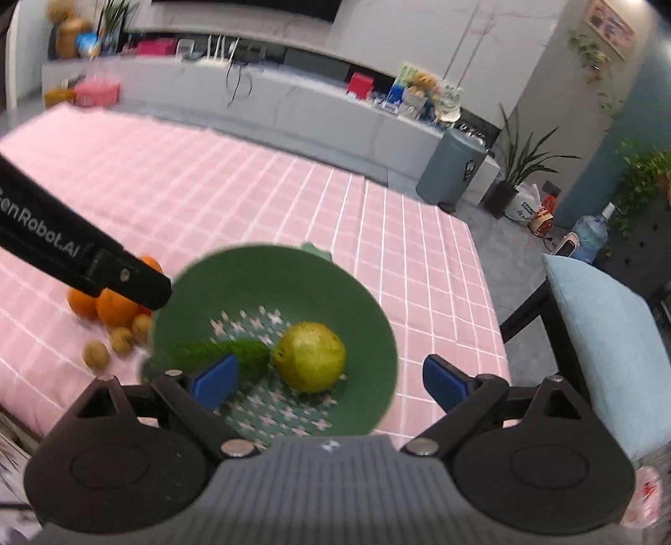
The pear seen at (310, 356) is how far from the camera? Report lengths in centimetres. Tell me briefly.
The pear seen at (310, 356) sits 25 centimeters from the camera.
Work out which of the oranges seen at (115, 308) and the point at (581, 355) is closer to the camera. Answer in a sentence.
The nearer to the camera, of the oranges seen at (115, 308) and the point at (581, 355), is the oranges seen at (115, 308).
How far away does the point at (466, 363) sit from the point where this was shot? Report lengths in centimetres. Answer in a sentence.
Measured from the camera, the point at (466, 363) is 38 centimeters away.
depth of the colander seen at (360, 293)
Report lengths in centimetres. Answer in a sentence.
Seen from the camera, the colander seen at (360, 293) lies at a depth of 29 centimeters.
